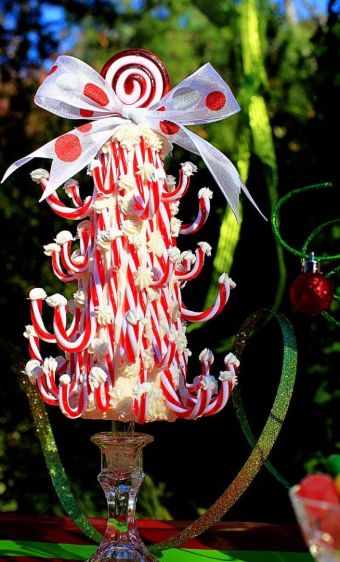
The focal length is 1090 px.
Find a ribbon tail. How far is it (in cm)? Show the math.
Location: (220, 171)
Edges: (187, 129), (237, 221)
Size in the image = √((237 − 187)² + (221 − 129)²) = 105 px
Actual size ≈ 8.2 cm
Distance from the camera = focal length × actual size / size in the image = 1090 × 8.2 / 105 = 85.1 cm
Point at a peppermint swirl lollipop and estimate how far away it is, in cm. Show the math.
Location: (137, 77)
Edges: (106, 62), (167, 92)
Size in the image = √((167 − 106)² + (92 − 62)²) = 68 px
Actual size ≈ 5.2 cm
Distance from the camera = focal length × actual size / size in the image = 1090 × 5.2 / 68 = 83.4 cm
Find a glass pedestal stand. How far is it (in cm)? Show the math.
Location: (121, 495)
Edges: (121, 431), (121, 559)
Size in the image = 559 − 431 = 128 px
Actual size ≈ 9.6 cm
Distance from the camera = focal length × actual size / size in the image = 1090 × 9.6 / 128 = 81.8 cm
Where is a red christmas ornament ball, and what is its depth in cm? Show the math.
Location: (311, 293)
Edges: (290, 301), (332, 284)
Size in the image = √((332 − 290)² + (301 − 284)²) = 45 px
Actual size ≈ 3.2 cm
Distance from the camera = focal length × actual size / size in the image = 1090 × 3.2 / 45 = 77.5 cm
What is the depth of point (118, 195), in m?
0.81
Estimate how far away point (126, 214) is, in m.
0.81
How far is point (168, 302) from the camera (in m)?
0.82
